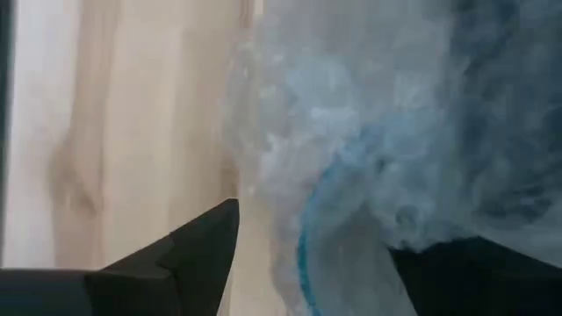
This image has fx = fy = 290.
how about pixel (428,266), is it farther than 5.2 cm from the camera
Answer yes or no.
Yes
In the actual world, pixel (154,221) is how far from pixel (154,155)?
4.1 cm
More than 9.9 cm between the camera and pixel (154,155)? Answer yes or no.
Yes
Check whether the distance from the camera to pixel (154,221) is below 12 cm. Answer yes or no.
No
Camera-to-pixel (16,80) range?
16.9 cm
